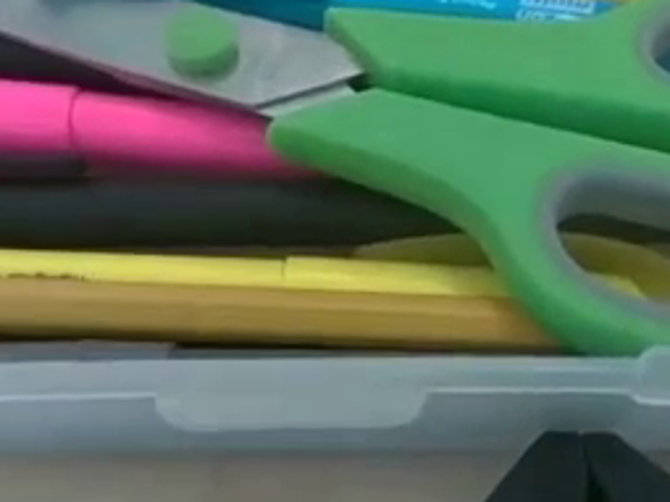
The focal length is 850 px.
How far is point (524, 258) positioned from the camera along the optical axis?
10.3cm

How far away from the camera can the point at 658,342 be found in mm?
100

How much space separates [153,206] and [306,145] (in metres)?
0.024

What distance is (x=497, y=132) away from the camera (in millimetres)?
111

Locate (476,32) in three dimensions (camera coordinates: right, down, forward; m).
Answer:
(0.020, -0.030, 0.120)

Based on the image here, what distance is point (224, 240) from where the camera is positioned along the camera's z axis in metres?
0.124

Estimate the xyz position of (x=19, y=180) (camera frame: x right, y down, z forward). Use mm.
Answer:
(-43, -9, 128)

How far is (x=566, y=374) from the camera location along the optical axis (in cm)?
10.2

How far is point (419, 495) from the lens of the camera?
0.405ft

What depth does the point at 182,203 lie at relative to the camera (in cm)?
12.4

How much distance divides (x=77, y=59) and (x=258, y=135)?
0.027 meters

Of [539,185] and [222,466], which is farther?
[222,466]

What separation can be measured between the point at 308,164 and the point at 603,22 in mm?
46

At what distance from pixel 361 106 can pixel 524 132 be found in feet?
0.071

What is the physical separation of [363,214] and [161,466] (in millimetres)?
47

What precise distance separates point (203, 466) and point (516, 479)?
0.186 ft

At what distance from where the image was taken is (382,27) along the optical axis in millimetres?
121

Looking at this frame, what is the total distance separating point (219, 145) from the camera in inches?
4.87

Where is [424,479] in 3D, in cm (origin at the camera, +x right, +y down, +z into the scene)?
(1.3, 3.4, 12.5)

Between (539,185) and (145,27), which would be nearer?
(539,185)
